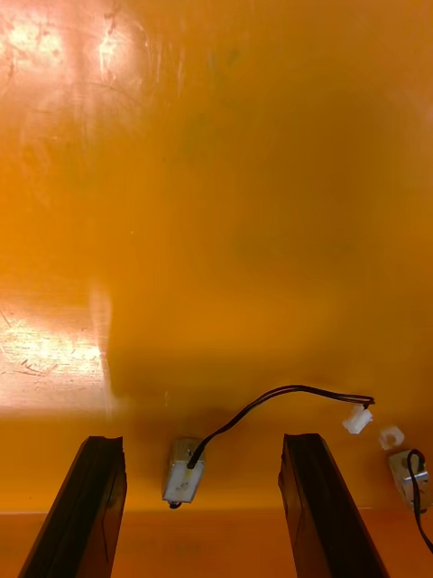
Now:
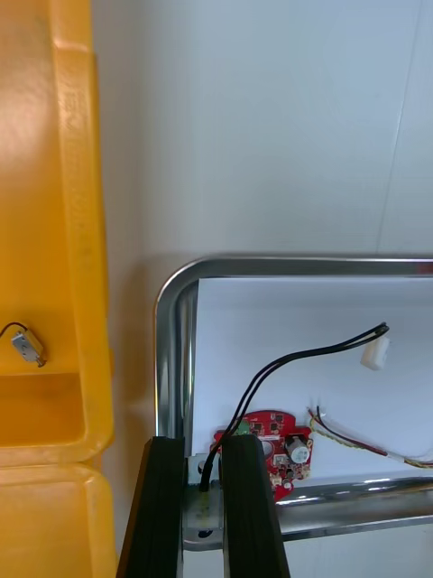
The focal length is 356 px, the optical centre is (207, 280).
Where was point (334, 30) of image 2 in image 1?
out of view
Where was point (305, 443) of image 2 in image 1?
out of view
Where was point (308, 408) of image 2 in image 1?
out of view
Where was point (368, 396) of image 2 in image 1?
out of view
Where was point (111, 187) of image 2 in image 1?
out of view
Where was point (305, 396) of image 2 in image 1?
out of view
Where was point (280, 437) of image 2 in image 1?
out of view
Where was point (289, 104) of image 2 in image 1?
out of view
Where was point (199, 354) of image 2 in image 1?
out of view
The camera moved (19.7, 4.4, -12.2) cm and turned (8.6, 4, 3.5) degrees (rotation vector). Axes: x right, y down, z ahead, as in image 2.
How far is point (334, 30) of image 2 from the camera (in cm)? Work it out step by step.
Same point in image 1: out of view, so can't triangulate
Depth ≈ 21.7 cm
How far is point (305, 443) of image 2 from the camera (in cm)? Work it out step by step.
Same point in image 1: out of view, so can't triangulate
Depth ≈ 30.2 cm
